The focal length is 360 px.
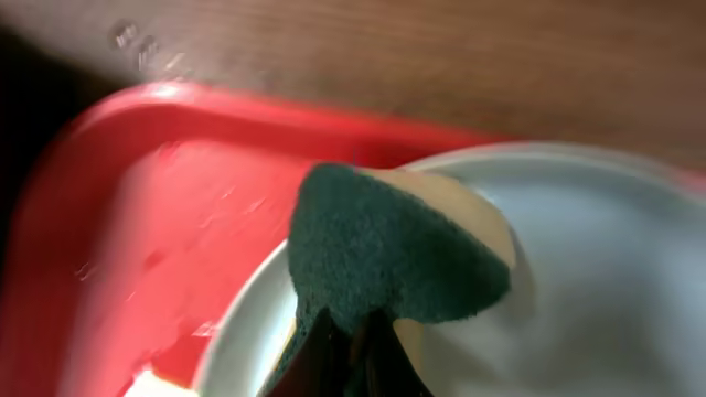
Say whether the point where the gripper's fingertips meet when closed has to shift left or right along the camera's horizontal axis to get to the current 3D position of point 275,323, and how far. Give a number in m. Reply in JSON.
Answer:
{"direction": "left", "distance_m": 0.023}

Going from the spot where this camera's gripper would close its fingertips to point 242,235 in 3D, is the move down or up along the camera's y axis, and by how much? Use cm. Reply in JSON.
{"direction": "up", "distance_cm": 2.2}

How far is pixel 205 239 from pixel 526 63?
0.123 meters

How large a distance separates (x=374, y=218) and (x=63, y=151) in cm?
9.4

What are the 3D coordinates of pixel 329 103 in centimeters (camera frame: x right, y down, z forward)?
(-0.8, -3.3, 12.1)

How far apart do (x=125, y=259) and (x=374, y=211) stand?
9.0 cm

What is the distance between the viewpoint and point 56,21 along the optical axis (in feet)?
0.404

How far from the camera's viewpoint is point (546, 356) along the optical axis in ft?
0.353

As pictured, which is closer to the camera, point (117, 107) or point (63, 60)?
point (117, 107)

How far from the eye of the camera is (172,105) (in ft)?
0.342

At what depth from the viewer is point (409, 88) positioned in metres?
0.121

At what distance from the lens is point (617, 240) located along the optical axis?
0.330 feet

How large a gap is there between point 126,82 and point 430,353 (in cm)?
13.6

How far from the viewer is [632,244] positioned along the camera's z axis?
0.328 ft

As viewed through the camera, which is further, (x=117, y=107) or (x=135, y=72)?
(x=135, y=72)

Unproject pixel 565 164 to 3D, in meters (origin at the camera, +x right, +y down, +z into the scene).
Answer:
(0.057, -0.009, 0.096)

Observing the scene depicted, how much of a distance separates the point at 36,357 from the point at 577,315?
167 mm

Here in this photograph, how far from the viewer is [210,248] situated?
0.390 ft

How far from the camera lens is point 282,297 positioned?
108 mm

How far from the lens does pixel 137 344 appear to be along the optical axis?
0.392 ft

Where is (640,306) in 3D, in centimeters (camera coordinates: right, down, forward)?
(8.3, 3.1, 10.3)

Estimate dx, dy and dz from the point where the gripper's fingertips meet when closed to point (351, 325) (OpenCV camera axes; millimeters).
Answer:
(0, -4, -11)

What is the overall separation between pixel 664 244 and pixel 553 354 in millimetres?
44

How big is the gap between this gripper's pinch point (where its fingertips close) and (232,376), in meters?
0.047

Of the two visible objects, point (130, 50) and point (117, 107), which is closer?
point (117, 107)
